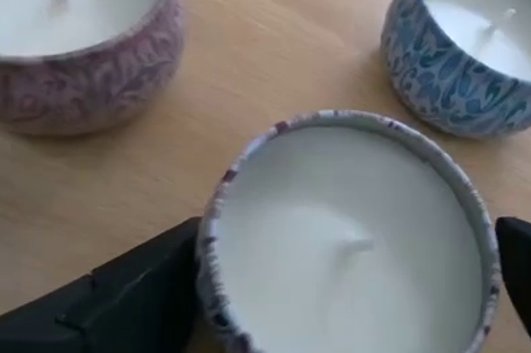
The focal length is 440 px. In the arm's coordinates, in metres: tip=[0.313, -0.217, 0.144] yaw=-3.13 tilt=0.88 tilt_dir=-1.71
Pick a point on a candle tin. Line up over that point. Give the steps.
Candle tin: at (350, 251)
Where the gripper would land: (363, 233)
Gap right in the picture ≈ -0.008 m
Gap up in the picture ≈ -0.011 m
Picture right, in the arm's axes = (cos(yaw), sin(yaw)) = (cos(-3.13), sin(-3.13)) = (-1.000, -0.012)
Picture up, in the arm's axes = (-sin(yaw), cos(yaw)) = (0.012, -1.000)
Move = gap right * picture right + gap up * picture up = -0.008 * (-1.000, -0.012) + (-0.011) * (0.012, -1.000) = (0.008, 0.011) m
Goal = tip + move = (0.313, -0.217) + (0.008, 0.011) = (0.321, -0.206) m
Distance to move = sqrt(0.008^2 + 0.011^2) = 0.014 m
Lined up already (within 0.02 m)? 0.014 < 0.02, so yes
